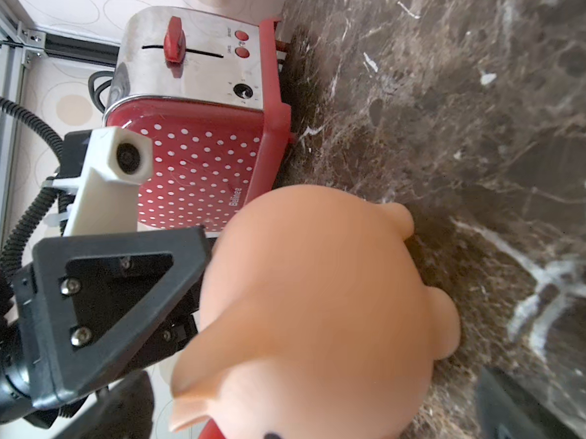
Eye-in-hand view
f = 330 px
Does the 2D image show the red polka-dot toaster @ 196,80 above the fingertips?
Yes.
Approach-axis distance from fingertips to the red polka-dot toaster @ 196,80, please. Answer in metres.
It's 0.282 metres.
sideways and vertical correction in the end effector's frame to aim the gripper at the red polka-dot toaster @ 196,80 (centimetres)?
You'd move 12.2 centimetres to the left and 3.7 centimetres up.
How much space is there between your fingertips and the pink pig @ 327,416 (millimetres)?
Estimated at 19 millimetres.
